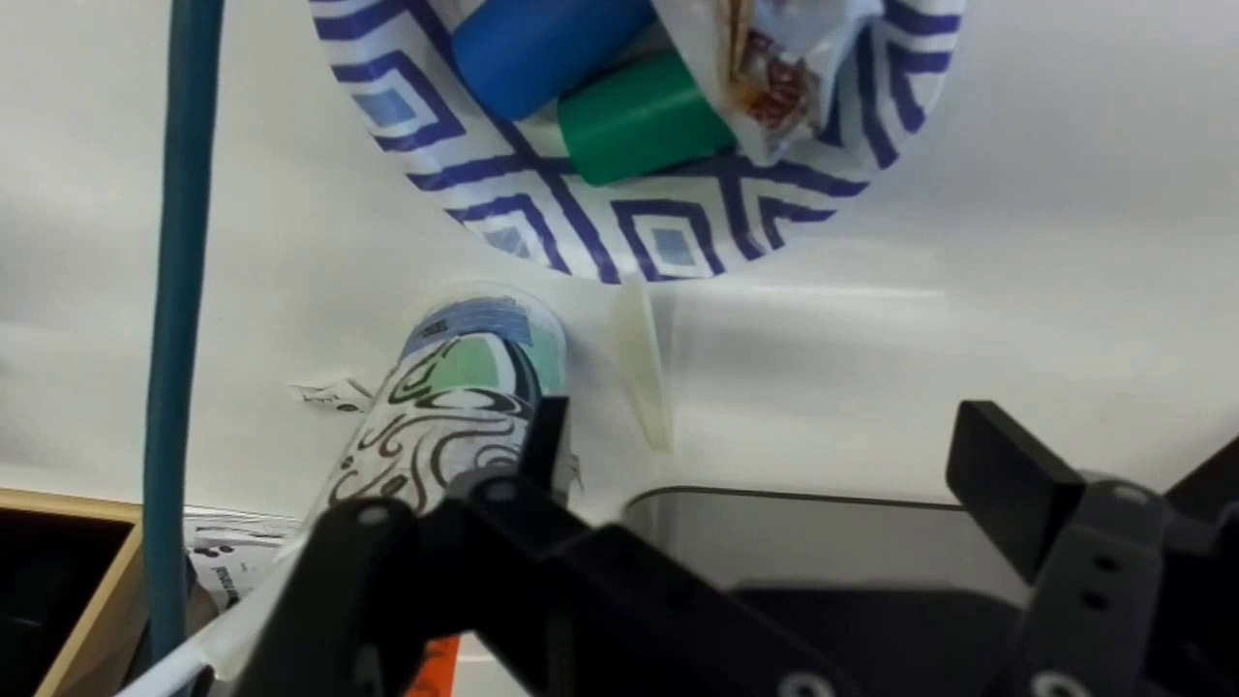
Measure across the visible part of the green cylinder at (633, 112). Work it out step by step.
Real size: about 2.9 cm
Edge pixels: (615, 73), (662, 170)
Size in pixels = sqrt((662 - 615)^2 + (170 - 73)^2) = 108 px
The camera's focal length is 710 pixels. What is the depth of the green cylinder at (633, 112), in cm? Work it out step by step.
Distance from the camera = focal length * real size / size in pixels = 710 * 2.9 / 108 = 19.1 cm
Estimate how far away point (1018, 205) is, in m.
0.230
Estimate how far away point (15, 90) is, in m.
0.223
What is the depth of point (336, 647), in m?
0.082
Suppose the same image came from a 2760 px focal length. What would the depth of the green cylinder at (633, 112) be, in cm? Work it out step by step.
Distance from the camera = focal length * real size / size in pixels = 2760 * 2.9 / 108 = 74.1 cm
